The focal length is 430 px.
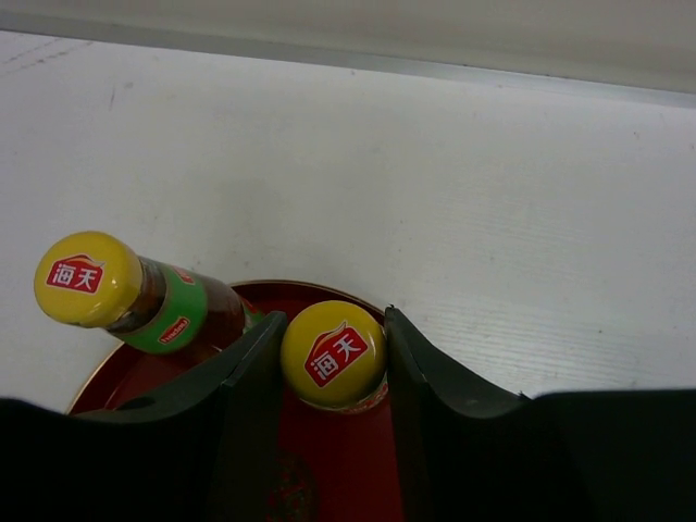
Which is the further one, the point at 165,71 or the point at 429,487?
the point at 165,71

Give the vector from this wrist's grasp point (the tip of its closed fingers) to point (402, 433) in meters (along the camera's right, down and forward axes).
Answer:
(0.016, 0.017, -0.058)

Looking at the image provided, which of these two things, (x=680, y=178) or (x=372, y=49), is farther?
(x=372, y=49)

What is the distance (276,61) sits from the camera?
402 millimetres

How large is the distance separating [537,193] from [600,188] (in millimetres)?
51

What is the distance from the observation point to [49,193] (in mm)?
376

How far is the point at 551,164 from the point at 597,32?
11.0 centimetres

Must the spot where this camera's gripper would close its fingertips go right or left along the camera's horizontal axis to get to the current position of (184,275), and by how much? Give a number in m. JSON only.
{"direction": "left", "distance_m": 0.070}

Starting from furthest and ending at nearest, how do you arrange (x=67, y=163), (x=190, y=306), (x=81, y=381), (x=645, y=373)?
(x=67, y=163), (x=81, y=381), (x=645, y=373), (x=190, y=306)

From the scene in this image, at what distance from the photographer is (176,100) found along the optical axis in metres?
0.396

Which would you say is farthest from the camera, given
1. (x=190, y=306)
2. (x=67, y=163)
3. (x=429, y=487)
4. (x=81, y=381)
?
(x=67, y=163)

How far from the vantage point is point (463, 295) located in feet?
1.070

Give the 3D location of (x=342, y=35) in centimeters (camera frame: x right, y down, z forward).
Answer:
(-0.7, -21.7, 40.1)

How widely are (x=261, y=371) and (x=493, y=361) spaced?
0.246 metres

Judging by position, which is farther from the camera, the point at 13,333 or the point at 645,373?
the point at 13,333

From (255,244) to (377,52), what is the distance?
21.7cm

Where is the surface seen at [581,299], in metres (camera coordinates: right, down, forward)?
(0.174, 0.026, 0.320)

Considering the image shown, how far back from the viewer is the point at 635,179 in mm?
345

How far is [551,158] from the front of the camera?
0.355m

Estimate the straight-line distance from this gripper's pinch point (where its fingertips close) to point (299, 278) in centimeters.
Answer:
19.2

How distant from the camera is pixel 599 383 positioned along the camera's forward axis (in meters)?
0.302

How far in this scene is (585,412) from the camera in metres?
0.033

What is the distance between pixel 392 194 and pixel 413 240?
44 mm

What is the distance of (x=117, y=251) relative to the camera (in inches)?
5.72

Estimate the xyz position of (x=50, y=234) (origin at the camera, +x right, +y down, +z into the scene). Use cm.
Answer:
(-25.7, -2.6, 36.4)

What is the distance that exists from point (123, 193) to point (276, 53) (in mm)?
192

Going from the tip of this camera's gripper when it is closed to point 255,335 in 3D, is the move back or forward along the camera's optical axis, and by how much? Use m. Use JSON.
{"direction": "back", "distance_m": 0.032}
